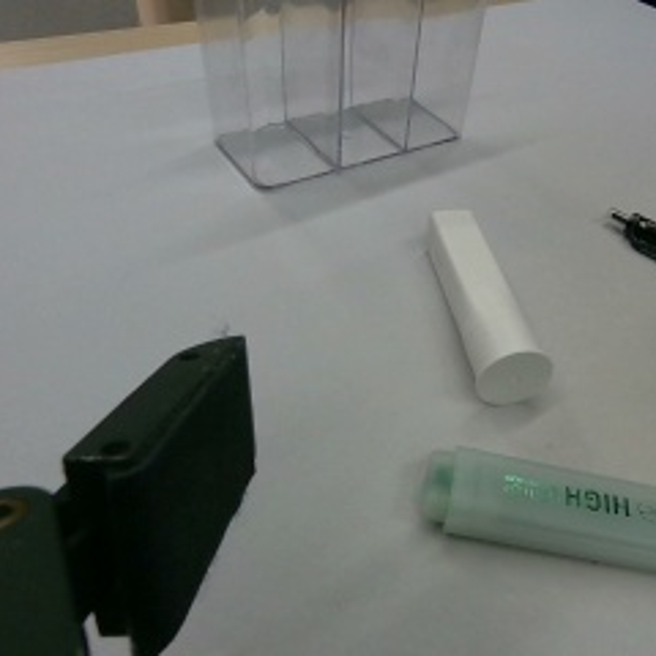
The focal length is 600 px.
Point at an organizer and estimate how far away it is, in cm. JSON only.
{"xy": [337, 75], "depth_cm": 26.2}
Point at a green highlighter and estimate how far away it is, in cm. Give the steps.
Pixel: (498, 498)
Edge pixels: (600, 561), (616, 480)
Apparent size = sqrt((616 - 600)^2 + (561 - 480)^2) = 83 px
Actual size: about 2.3 cm
Depth = focal length * actual size / apparent size = 600 * 2.3 / 83 = 16.6 cm
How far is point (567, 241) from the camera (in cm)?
28.1
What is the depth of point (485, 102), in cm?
38.2
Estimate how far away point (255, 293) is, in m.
0.233
